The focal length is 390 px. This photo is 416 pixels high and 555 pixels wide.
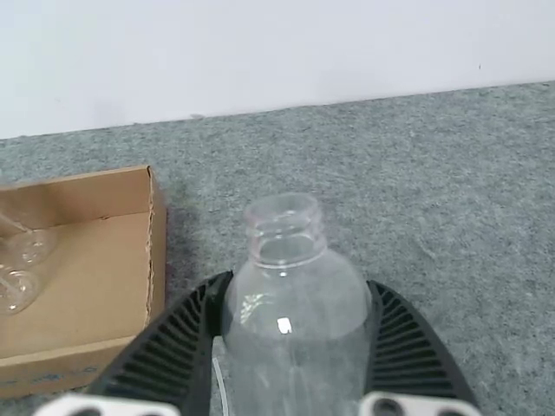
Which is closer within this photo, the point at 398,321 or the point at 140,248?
the point at 398,321

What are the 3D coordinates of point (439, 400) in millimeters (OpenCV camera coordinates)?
(29, 36, 74)

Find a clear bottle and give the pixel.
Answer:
(291, 285)

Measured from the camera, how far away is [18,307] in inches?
12.07

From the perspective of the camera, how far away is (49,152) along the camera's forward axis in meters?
0.438

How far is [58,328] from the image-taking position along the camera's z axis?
0.965 feet

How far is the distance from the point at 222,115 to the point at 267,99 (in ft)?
0.190

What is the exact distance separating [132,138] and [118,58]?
0.085 meters

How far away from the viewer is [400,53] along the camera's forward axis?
0.449 metres

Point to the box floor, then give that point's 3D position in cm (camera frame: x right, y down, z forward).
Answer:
(88, 269), at (-16.6, 5.1, 32.8)

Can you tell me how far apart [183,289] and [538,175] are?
0.357 m

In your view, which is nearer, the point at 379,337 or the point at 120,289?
the point at 379,337

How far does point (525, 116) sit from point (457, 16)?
0.462 ft

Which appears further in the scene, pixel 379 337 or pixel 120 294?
pixel 120 294

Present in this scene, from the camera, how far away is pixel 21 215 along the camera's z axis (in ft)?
1.114

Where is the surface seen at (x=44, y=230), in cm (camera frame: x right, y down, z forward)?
(-21.9, 1.9, 35.5)

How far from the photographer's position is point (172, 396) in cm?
8.1

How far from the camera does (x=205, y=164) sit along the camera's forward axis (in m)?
0.414

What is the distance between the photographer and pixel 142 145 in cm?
43.8
